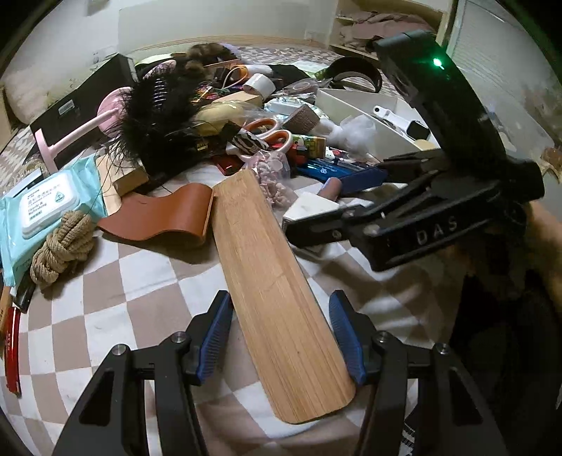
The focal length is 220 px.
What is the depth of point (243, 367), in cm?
9.5
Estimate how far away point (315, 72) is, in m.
0.396
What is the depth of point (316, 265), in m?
0.139
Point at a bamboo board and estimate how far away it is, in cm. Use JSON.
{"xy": [293, 349], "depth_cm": 9.0}
